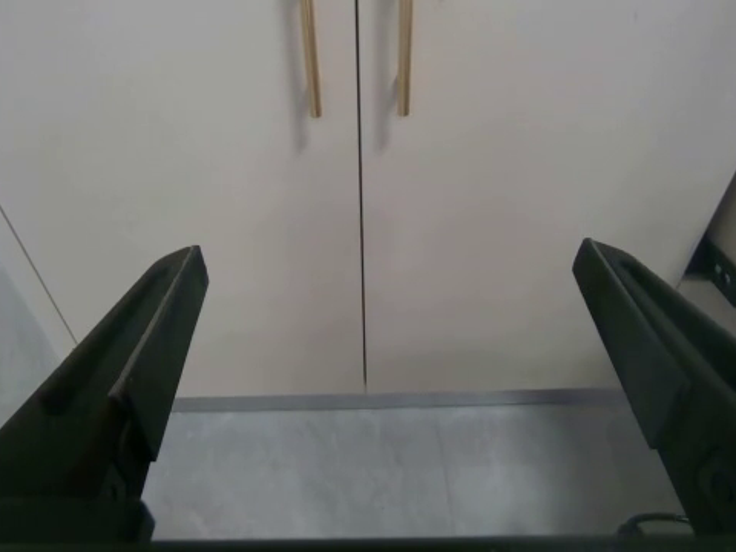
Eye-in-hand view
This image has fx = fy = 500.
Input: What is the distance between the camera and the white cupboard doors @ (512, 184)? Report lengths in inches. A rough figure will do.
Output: approx. 22 inches
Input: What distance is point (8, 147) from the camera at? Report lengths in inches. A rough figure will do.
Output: approx. 20 inches
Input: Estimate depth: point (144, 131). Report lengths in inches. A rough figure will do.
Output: approx. 20 inches
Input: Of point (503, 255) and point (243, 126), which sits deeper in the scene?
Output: point (503, 255)
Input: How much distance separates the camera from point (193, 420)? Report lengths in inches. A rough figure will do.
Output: approx. 33 inches
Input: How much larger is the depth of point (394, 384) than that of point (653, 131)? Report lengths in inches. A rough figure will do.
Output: approx. 10 inches
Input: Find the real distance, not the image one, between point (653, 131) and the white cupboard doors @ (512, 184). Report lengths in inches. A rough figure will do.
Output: approx. 6 inches
